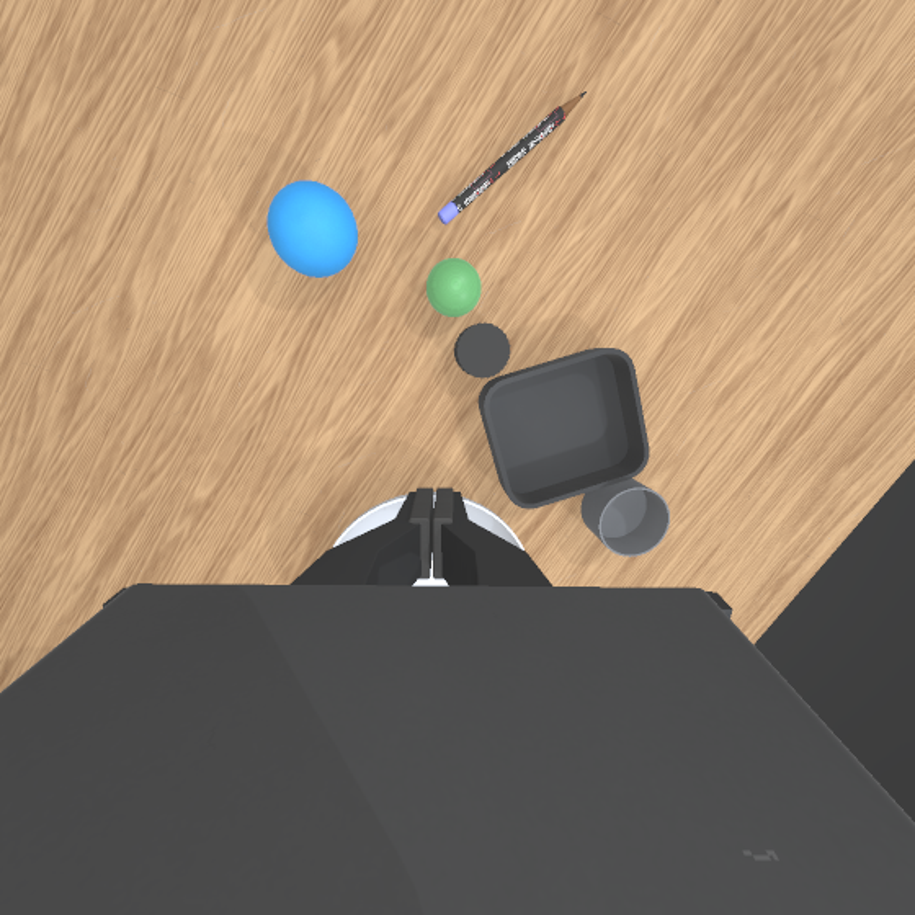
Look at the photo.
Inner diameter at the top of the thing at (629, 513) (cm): 5.6
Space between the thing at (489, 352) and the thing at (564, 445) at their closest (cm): 0.5
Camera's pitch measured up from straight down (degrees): 15
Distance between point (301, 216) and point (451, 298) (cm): 10.3
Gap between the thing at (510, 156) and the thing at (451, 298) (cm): 2.8
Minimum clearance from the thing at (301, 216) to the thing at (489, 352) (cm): 9.0
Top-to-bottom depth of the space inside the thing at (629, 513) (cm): 3.4
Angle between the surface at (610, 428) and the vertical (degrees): 90
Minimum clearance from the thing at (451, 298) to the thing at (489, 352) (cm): 0.9
